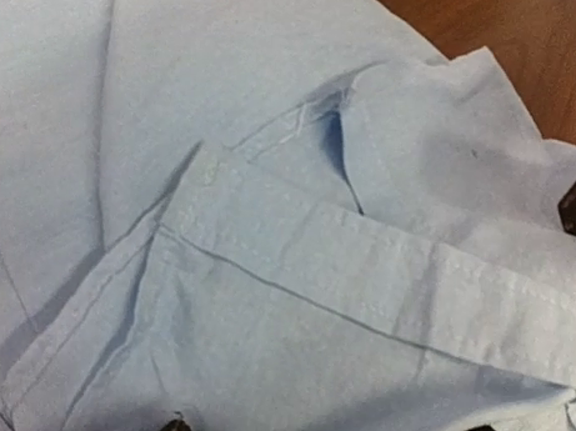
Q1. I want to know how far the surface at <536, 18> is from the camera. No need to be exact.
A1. 29 cm

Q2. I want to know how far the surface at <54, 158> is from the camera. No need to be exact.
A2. 12 cm

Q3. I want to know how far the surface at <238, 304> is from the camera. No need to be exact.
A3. 11 cm

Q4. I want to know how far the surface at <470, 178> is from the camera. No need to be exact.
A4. 16 cm

